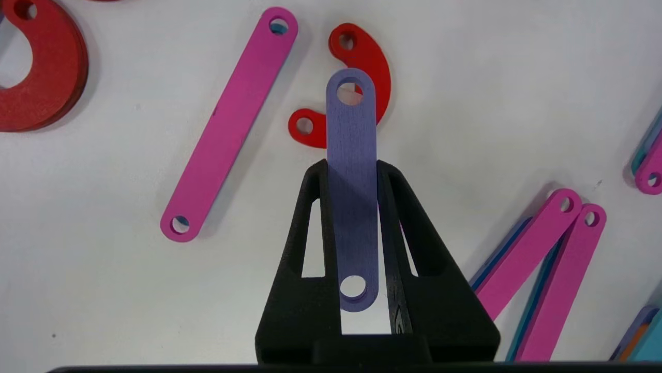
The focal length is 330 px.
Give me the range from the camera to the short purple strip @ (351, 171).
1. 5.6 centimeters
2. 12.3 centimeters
2
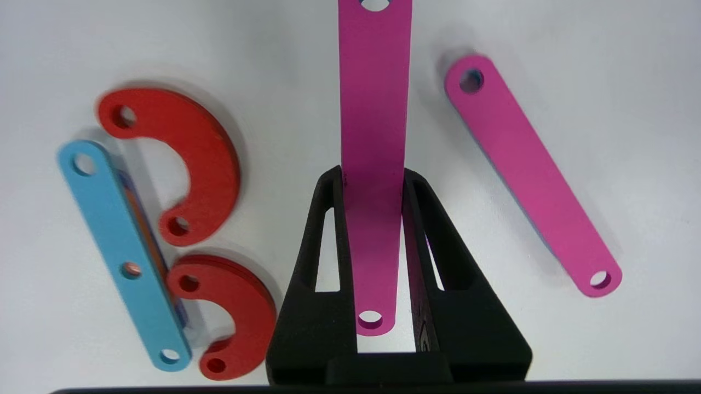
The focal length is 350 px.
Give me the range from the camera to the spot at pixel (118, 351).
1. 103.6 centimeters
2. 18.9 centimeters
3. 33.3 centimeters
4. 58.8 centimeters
2
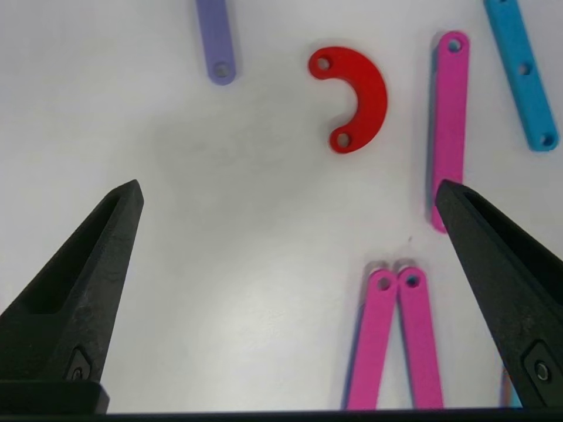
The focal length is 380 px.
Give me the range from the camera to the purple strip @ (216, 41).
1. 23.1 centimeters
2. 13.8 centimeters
1
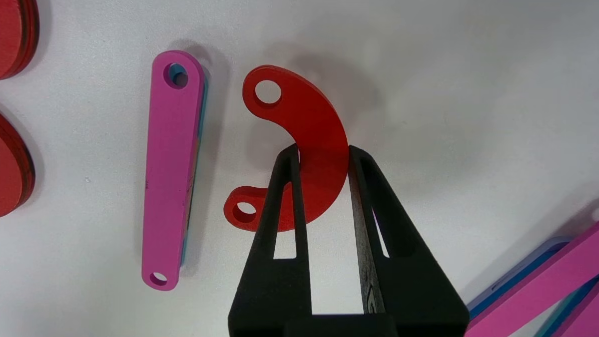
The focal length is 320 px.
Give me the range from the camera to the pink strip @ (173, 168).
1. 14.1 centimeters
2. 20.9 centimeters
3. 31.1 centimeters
1
